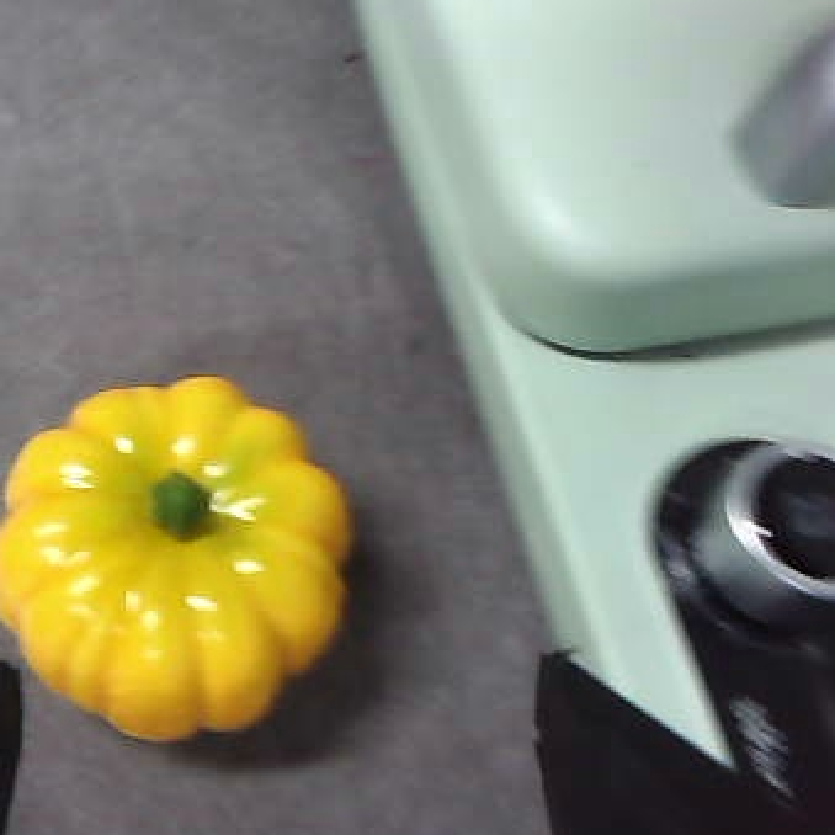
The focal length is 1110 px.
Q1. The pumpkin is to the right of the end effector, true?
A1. no

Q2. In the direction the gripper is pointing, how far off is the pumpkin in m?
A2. 0.105m

